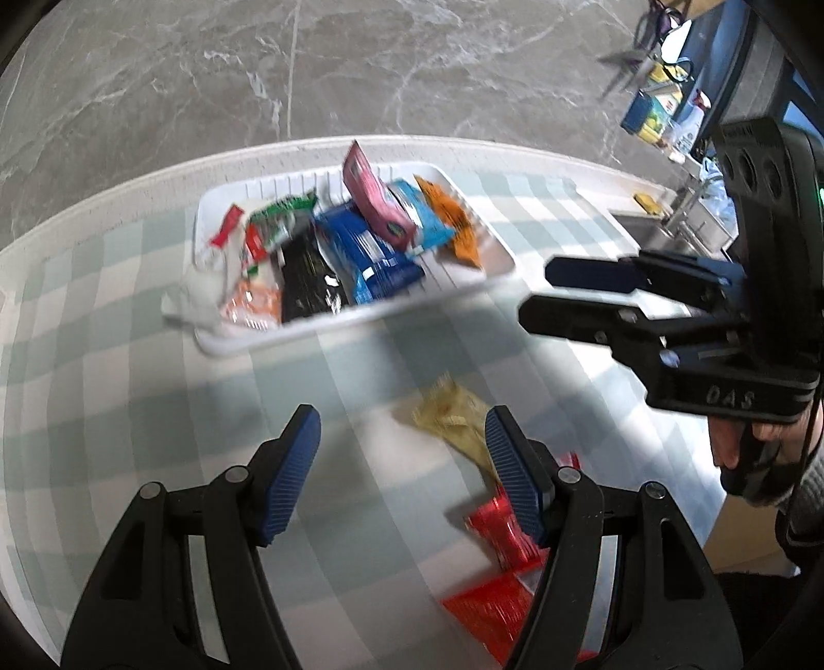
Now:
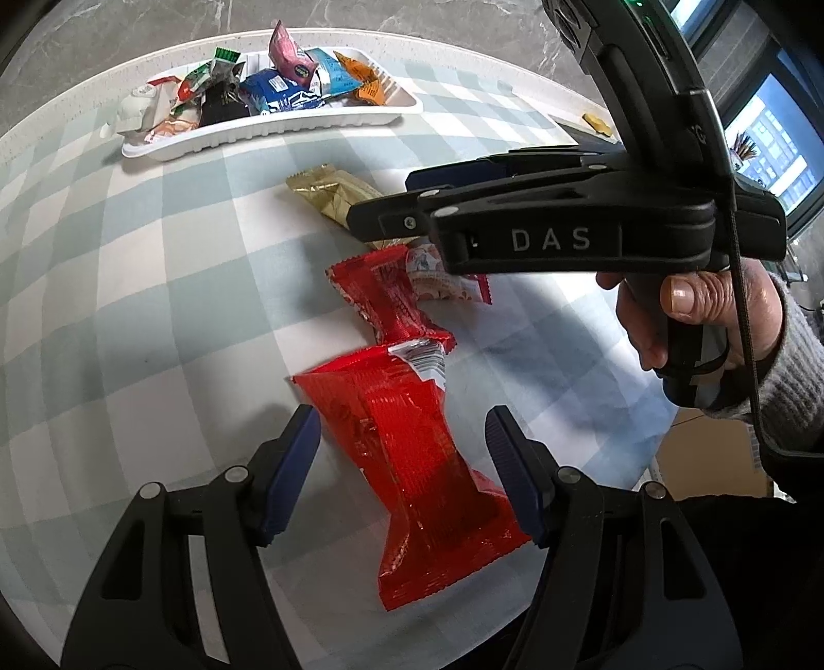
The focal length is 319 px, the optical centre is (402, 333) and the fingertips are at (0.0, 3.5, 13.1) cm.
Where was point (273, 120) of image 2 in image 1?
[374, 311]
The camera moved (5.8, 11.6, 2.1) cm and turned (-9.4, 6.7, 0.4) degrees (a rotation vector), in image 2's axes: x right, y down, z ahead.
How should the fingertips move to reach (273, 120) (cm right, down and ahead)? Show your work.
Match in image 1: (374, 311)
Lens distortion: too large to triangulate
Depth ≈ 19.2 cm
Right of the camera ≈ -10.0 cm
Down from the camera ≈ -16.5 cm
From the fingertips = (right, down, depth) - fingertips = (-10.0, -16.5, 19.2) - (0.0, 3.5, 13.1) = (-10.0, -20.0, 6.1) cm
Would the fingertips close on that exact spot? no
